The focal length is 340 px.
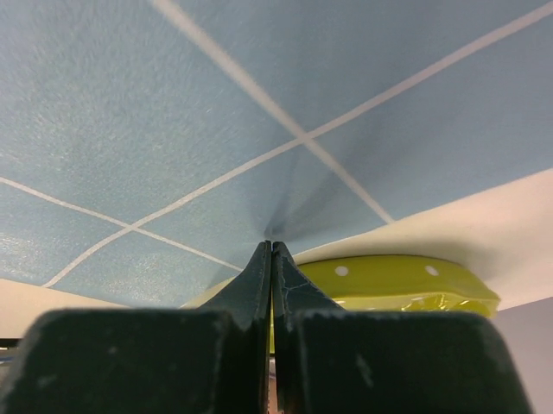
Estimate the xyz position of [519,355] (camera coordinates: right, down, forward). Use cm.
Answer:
(27.4, 16.6, 37.5)

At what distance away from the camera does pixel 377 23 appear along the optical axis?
6.6cm

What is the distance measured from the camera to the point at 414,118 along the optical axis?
90 mm

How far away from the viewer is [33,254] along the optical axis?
0.472 ft

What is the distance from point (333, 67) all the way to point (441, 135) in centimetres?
4.3

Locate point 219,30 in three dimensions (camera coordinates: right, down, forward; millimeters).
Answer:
(-11, -35, 65)

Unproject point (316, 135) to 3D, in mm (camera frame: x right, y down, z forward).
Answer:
(11, -20, 94)

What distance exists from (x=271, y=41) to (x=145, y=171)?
0.056 metres

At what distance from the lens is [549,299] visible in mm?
354

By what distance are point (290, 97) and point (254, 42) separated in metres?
0.017

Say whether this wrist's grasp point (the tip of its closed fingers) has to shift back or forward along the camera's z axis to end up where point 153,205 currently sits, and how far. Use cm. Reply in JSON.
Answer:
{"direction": "back", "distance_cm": 3.0}

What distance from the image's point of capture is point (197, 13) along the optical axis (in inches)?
2.45

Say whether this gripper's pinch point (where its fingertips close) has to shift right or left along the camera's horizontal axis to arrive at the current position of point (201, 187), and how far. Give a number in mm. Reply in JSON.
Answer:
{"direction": "left", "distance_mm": 23}

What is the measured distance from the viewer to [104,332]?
0.033 metres

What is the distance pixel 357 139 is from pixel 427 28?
34 millimetres

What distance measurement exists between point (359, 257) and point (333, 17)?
13.2cm

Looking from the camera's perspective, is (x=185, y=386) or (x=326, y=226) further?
(x=326, y=226)

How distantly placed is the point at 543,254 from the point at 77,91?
0.244 m

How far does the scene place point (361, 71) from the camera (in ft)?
0.247

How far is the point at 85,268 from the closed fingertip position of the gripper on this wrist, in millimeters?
91

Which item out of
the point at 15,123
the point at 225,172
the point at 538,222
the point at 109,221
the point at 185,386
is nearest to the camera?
the point at 185,386

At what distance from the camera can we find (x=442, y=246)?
174 millimetres

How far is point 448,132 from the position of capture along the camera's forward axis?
9.6 cm

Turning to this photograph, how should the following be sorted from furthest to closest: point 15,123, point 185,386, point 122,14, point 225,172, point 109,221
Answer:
point 109,221 → point 225,172 → point 15,123 → point 122,14 → point 185,386

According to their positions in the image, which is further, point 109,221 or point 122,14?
point 109,221

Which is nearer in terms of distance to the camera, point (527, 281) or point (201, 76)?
point (201, 76)

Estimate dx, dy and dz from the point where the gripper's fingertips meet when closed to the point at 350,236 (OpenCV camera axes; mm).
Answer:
(36, -4, 5)
